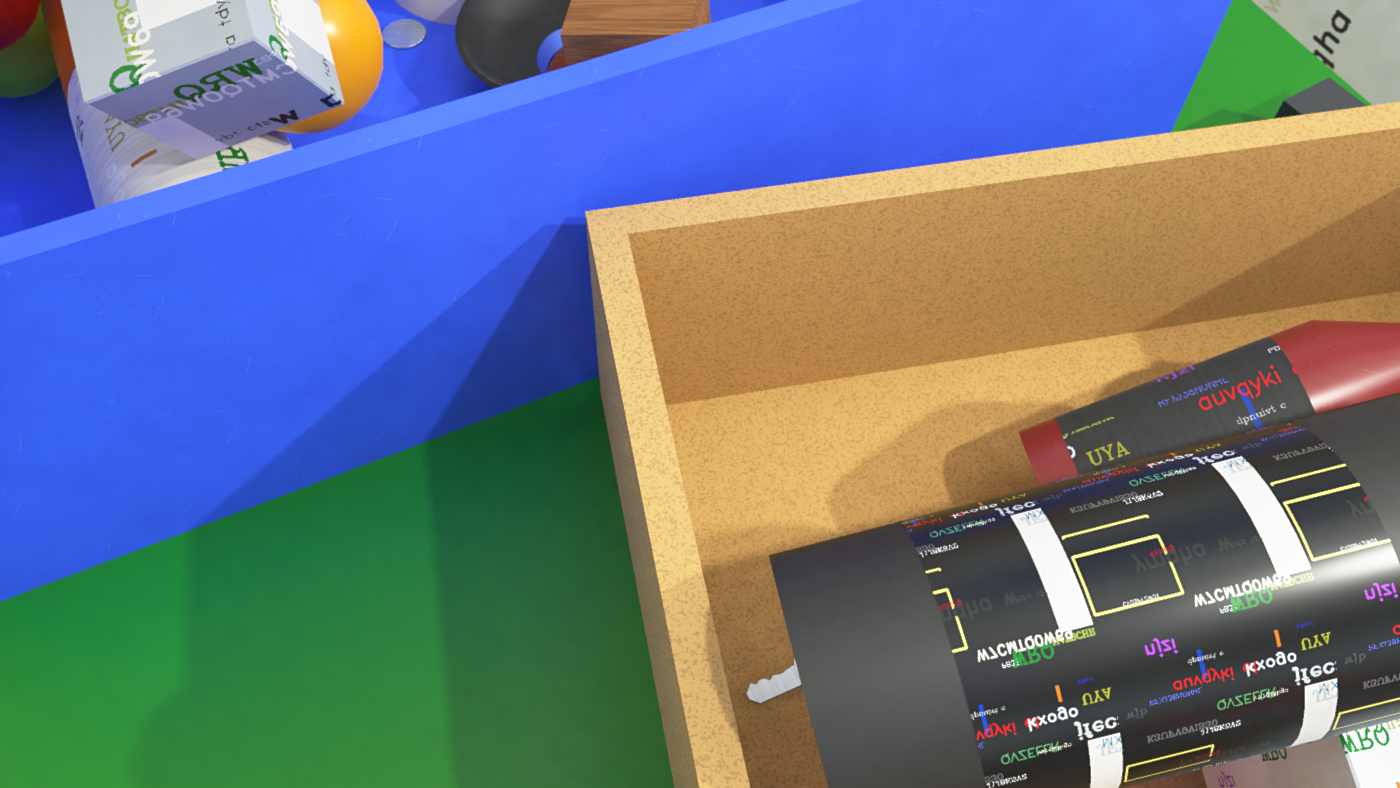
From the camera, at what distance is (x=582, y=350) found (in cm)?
52.8

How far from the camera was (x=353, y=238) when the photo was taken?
0.42 meters

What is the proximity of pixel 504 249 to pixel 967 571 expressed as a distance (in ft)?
0.72

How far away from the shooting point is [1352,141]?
47.9cm

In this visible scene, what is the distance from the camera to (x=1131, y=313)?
551 mm

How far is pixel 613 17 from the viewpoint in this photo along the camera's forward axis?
0.49m

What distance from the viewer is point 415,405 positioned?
1.656ft

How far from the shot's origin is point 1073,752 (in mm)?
314

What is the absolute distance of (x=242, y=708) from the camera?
1.509 ft

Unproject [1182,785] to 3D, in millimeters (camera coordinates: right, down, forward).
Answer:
(179, 145, 447)

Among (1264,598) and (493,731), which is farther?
(493,731)

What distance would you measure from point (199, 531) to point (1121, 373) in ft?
1.34

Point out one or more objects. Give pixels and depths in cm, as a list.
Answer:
- coin (404, 34): 67.0 cm

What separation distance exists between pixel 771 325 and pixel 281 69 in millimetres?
212

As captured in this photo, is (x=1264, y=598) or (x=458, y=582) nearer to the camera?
(x=1264, y=598)

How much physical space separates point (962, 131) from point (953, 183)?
82mm

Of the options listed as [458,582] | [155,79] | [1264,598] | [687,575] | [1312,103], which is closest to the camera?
[1264,598]

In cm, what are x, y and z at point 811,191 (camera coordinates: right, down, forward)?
(4.2, -7.6, 45.2)
